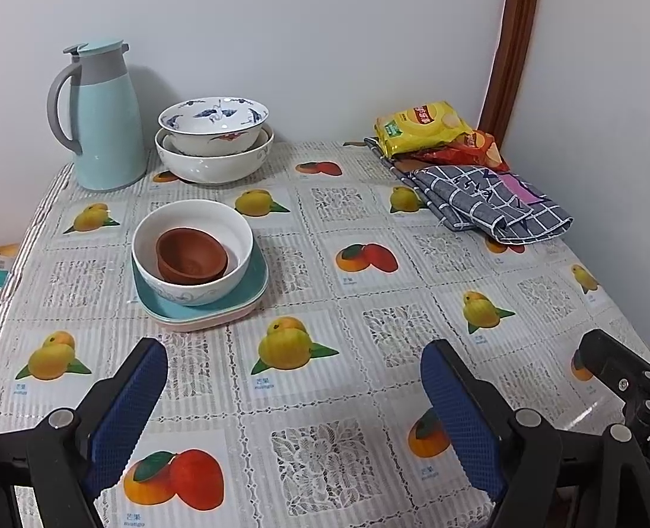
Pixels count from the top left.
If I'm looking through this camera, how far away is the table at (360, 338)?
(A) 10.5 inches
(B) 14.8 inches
B
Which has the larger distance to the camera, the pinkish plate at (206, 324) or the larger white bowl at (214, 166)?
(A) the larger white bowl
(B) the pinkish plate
A
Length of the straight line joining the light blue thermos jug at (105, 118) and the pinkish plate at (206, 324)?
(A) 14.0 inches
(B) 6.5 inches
A
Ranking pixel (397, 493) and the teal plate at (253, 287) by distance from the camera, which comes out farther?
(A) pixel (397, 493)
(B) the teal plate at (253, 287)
B
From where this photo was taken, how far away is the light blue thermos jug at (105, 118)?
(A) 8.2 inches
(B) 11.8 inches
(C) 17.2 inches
C
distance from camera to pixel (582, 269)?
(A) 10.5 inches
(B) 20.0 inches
B
